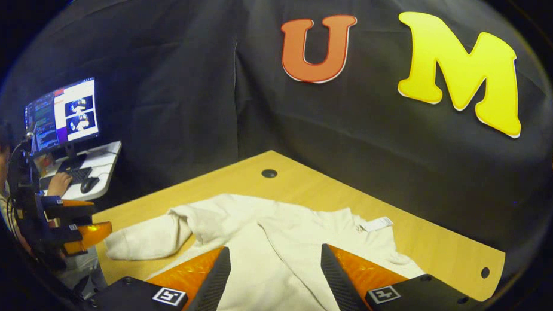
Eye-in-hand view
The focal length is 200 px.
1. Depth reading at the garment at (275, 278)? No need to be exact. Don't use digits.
Twenty-eight centimetres
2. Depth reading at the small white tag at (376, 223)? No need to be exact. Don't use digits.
Forty-three centimetres
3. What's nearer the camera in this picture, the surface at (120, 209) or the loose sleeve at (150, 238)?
The loose sleeve at (150, 238)
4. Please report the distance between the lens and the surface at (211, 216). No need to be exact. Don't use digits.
Forty-two centimetres
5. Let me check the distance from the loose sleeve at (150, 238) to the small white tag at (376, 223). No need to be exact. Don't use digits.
Fifty-six centimetres
